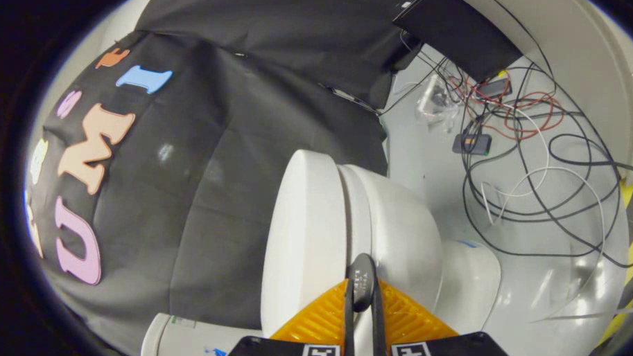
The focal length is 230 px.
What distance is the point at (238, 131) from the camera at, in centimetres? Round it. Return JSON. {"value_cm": 78}
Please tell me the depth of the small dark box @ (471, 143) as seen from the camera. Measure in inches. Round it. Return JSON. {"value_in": 17}
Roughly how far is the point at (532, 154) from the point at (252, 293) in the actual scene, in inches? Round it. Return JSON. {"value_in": 32}
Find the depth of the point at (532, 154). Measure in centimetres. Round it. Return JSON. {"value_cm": 27}
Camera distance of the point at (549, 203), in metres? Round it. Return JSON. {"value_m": 0.22}
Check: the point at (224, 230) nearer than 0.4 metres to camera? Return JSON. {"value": false}
